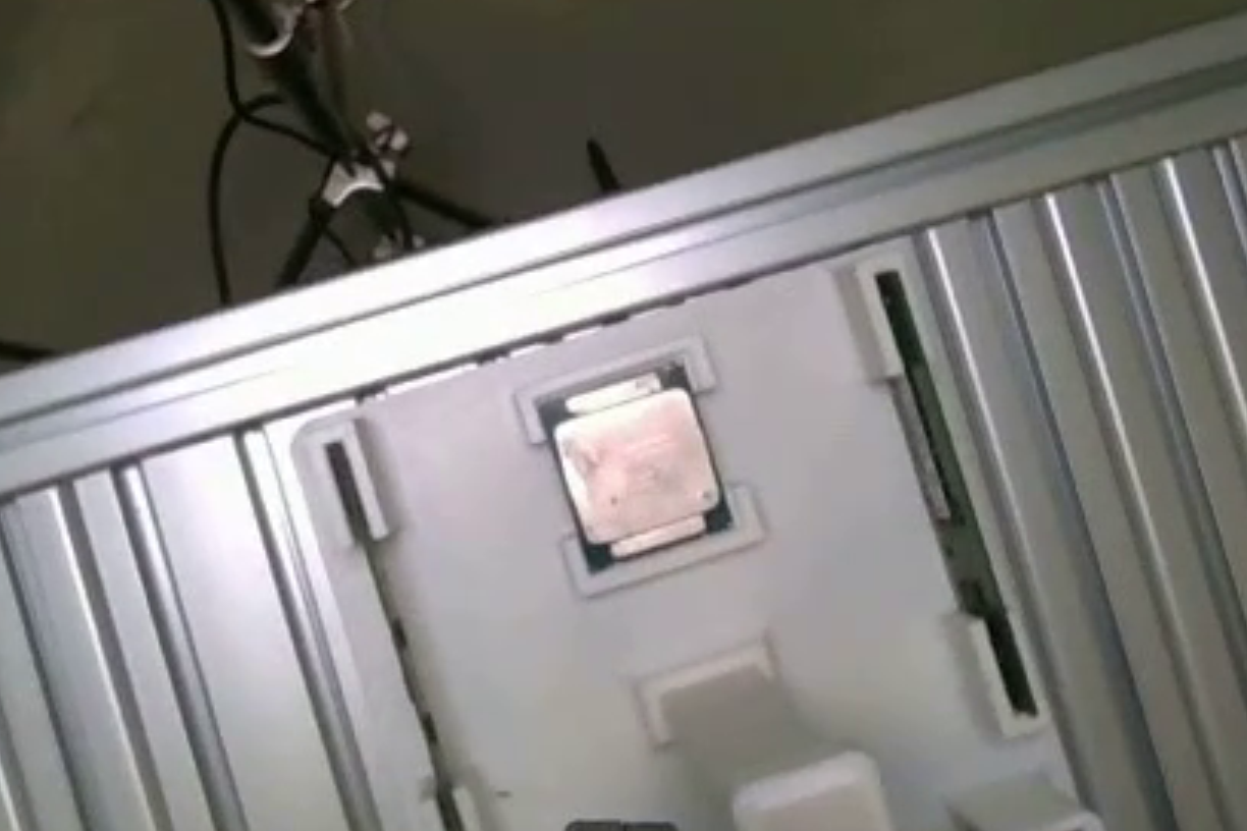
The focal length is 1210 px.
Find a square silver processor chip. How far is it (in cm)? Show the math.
Position in the image: (631, 441)
Edge pixels: (612, 387), (661, 544)
Size in the image = sqrt((661 - 612)^2 + (544 - 387)^2) = 164 px
Actual size: about 4.9 cm
Distance = focal length * actual size / size in the image = 1210 * 4.9 / 164 = 36.2 cm
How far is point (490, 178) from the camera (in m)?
1.253
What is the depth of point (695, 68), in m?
1.262
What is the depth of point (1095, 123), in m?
0.382
